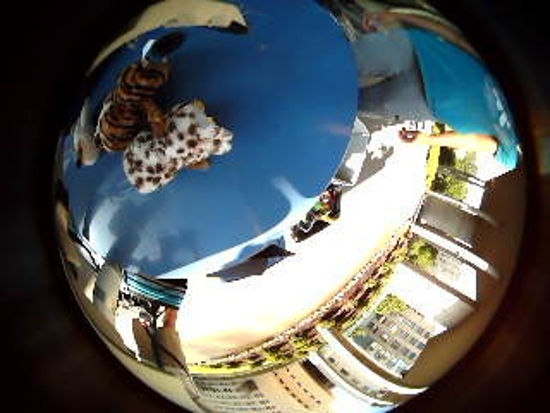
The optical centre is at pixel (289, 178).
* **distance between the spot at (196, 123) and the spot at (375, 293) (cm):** 685.4
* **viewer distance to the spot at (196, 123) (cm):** 12.2
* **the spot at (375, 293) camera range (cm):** 375.7
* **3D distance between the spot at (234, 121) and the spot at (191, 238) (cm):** 25.2
